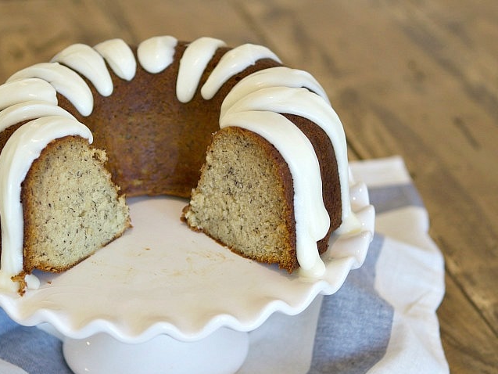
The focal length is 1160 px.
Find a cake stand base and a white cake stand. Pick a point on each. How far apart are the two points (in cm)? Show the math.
Cake stand base: at (157, 363), depth ≈ 77.1 cm
White cake stand: at (150, 297), depth ≈ 72.4 cm
Offset in the image plane ≈ 4.7 cm
Depth offset = 77.1 − 72.4 = 4.7 cm
Distance = √(offset in the image plane² + depth offset²) = √(4.7² + 4.7²) = 6.6 cm
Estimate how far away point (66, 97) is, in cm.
78.9
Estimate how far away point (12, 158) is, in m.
0.722
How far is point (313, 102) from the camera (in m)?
0.762
